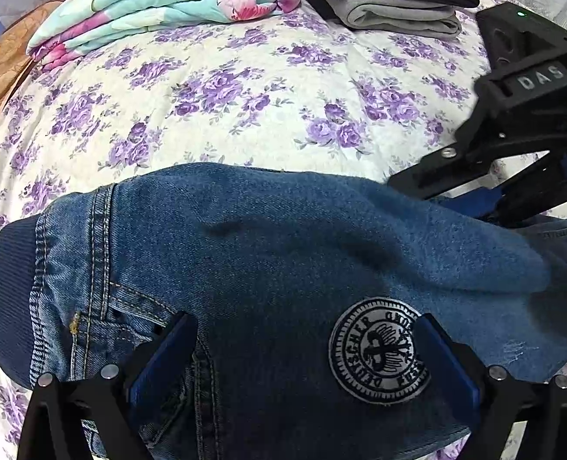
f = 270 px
Prompt: Estimate how far from the lens pixel x=100, y=148 is. (Unit: centimeters)
Response: roughly 17.6 centimetres

Prompt: Estimate how far from the lens pixel x=502, y=218 is. (Unit: centimeters)
Response: roughly 10.4 centimetres

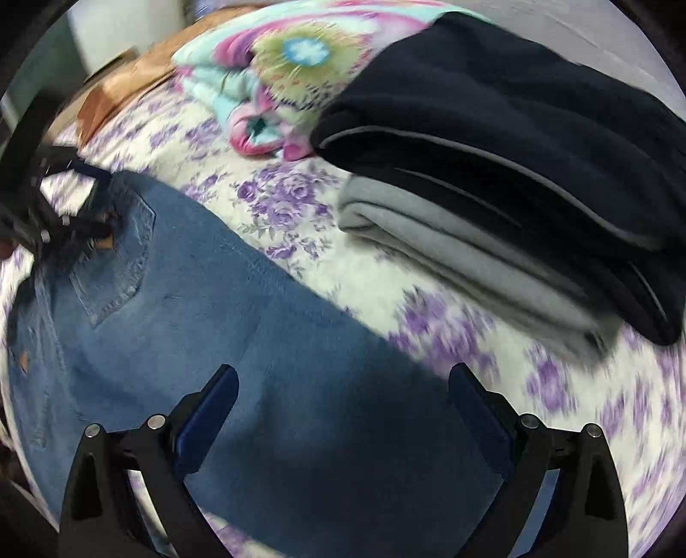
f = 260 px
Prompt: Estimate how far from the lens pixel x=206, y=433 is. (Unit: centimeters)
Response: roughly 7.2 centimetres

Prompt: Estimate how far from the lens pixel x=143, y=300 is. (Unit: centimeters)
Response: roughly 14.9 centimetres

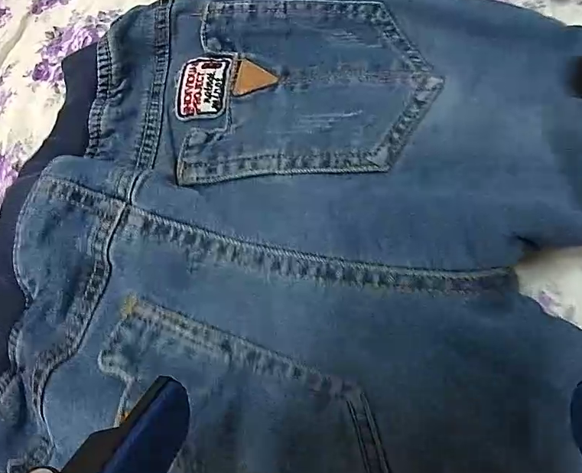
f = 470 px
Prompt: Estimate how far from the lens pixel x=544, y=263 is. (Unit: centimeters)
Response: roughly 19.5 centimetres

Prompt: Estimate how far from the lens pixel x=34, y=314 is. (Unit: centimeters)
Response: roughly 18.1 centimetres

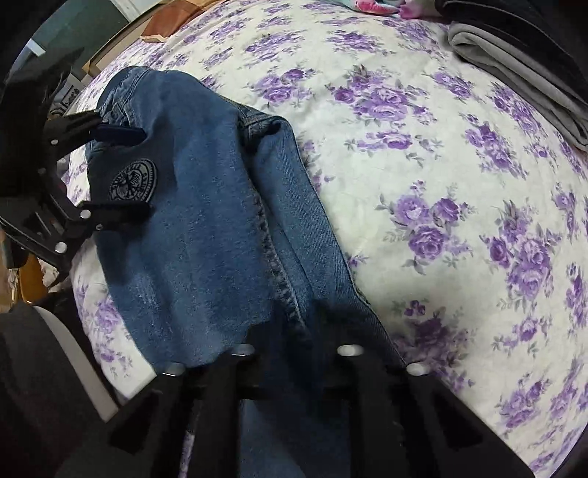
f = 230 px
Prompt: Estimate how far from the lens pixel x=208, y=161 is. (Unit: centimeters)
Response: roughly 13.5 centimetres

Prompt: Estimate how far from the lens pixel x=241, y=88 is. (Unit: centimeters)
Response: roughly 17.0 centimetres

